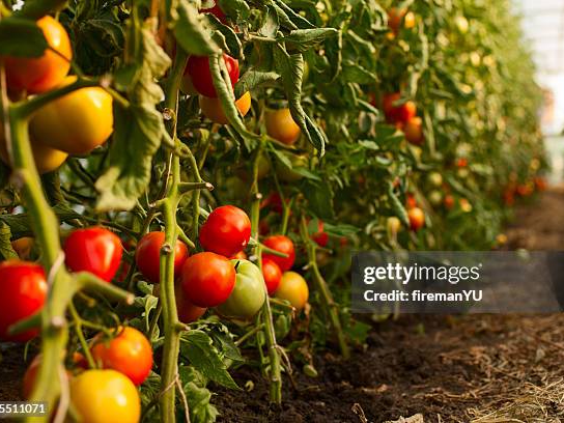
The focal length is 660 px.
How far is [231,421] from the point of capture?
1.11 meters

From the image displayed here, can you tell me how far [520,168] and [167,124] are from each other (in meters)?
4.98

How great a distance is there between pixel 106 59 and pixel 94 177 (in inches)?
15.2

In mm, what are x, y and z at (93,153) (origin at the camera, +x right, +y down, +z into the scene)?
(-314, -96, 1111)

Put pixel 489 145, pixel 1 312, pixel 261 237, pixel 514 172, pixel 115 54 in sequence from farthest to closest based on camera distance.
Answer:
pixel 514 172
pixel 489 145
pixel 261 237
pixel 115 54
pixel 1 312

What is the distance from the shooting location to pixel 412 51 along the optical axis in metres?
1.82

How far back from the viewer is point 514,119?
5.14 meters

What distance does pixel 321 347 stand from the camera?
1.58 metres

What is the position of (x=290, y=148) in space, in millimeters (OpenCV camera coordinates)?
(19, -133, 1400)

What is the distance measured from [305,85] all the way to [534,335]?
102 centimetres

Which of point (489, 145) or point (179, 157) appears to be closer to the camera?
point (179, 157)

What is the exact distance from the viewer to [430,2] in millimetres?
1825

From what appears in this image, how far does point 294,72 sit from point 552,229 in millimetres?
4366

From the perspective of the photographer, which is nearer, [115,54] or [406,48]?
[115,54]

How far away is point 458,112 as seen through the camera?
95.3 inches

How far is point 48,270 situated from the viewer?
1.95 ft

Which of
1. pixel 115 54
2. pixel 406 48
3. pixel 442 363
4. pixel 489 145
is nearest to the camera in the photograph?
pixel 115 54

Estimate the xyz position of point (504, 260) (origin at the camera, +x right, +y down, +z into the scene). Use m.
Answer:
(0.97, 0.21, 2.87)

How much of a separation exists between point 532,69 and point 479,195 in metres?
4.42

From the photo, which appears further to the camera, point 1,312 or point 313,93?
point 313,93

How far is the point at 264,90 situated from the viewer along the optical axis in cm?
127

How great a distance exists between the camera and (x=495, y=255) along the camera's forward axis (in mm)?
2590

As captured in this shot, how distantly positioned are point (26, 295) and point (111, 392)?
4.6 inches
